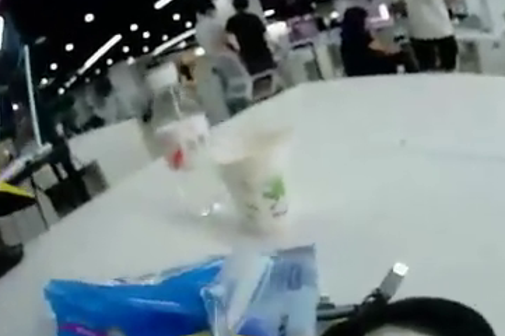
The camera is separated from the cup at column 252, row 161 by 9.6 inches.
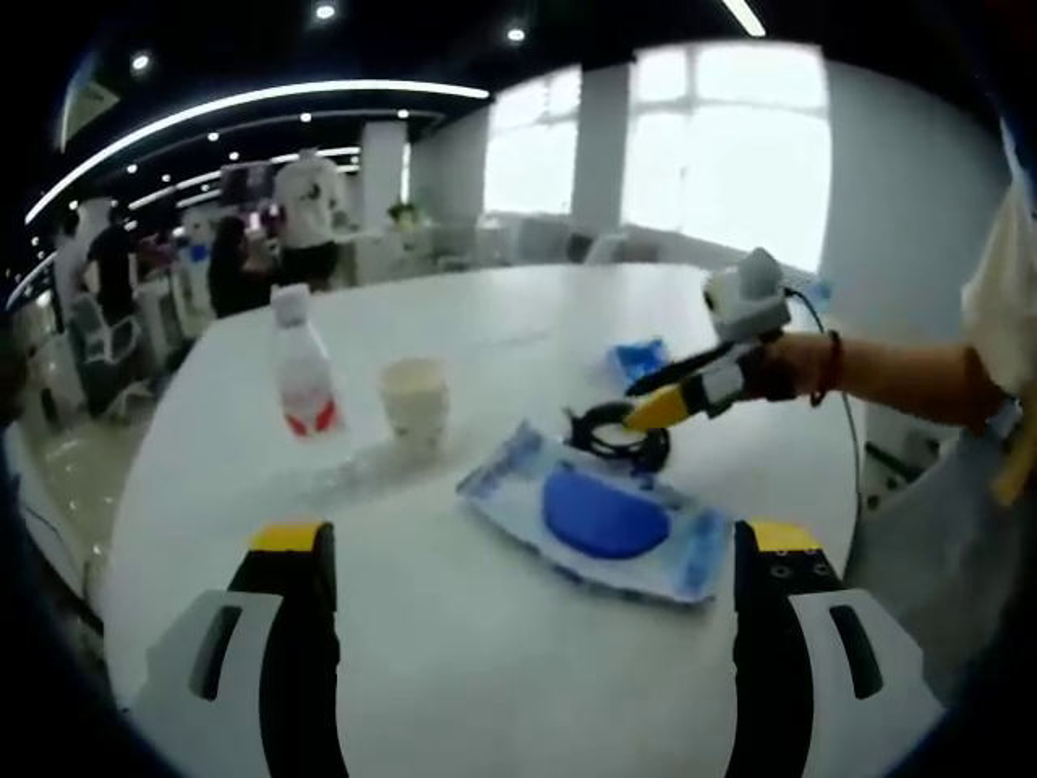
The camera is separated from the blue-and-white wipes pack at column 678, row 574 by 7.9 inches.
